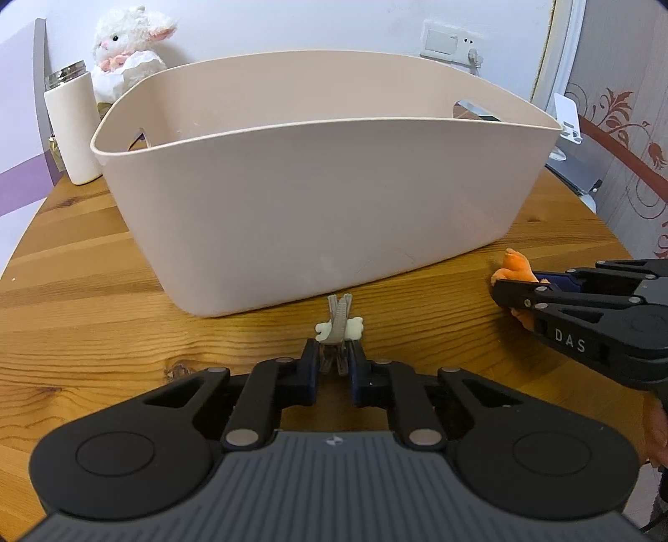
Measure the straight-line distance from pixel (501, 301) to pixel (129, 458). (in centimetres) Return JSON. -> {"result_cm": 21}
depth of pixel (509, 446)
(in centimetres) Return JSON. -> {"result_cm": 5}
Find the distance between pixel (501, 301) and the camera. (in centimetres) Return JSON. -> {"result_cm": 19}
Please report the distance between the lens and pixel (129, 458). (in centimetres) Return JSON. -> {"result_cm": 4}
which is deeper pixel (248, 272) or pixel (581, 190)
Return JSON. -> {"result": "pixel (581, 190)"}
